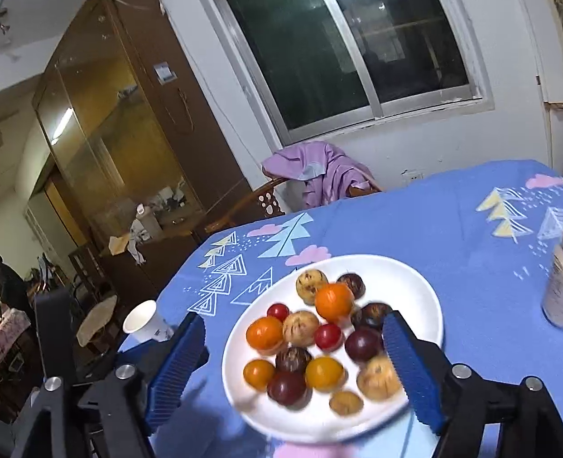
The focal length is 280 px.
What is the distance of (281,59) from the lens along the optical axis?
1312 mm

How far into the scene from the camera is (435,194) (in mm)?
460

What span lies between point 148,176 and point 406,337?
152.5 cm

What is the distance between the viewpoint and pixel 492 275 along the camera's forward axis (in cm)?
26.9

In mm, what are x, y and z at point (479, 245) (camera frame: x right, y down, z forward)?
(274, 20, 317)

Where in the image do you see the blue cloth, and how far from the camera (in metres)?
[474,222], 0.356 metres

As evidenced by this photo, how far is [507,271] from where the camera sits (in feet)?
0.852

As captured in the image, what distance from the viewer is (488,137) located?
99.5 cm

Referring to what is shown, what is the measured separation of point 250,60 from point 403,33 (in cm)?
81.9

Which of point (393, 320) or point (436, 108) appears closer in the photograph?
point (393, 320)

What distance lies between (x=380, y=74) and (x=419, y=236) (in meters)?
1.122

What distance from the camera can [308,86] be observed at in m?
1.354

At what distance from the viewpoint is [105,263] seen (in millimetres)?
1609

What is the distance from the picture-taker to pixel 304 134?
150.0 centimetres

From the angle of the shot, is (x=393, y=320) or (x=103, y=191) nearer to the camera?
(x=393, y=320)

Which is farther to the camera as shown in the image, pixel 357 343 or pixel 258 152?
pixel 258 152

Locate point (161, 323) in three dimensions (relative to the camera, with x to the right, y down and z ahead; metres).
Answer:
(-0.195, 0.149, 0.400)

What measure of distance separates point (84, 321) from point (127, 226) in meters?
0.798
